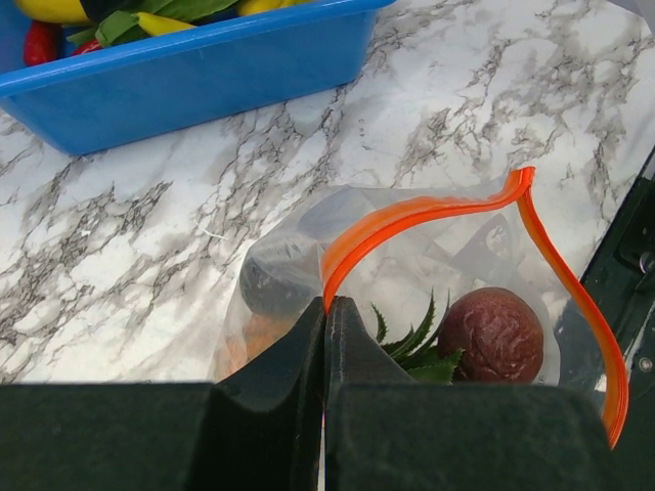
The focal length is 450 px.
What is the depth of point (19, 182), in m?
0.433
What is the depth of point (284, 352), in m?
0.095
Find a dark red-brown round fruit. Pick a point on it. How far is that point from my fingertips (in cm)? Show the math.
Where the fingertips would meet: at (330, 306), depth ≈ 14.9 cm
Dark red-brown round fruit: at (492, 332), depth ≈ 22.5 cm
Forward = object depth − fingertip depth = 22.5 − 14.9 = 7.6 cm
Right of the fingertips ≈ 7.9 cm
Down from the fingertips ≈ 2.3 cm
Distance = √(forward² + right² + down²) = √(7.6² + 7.9² + 2.3²) = 11.2 cm
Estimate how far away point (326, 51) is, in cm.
43.6
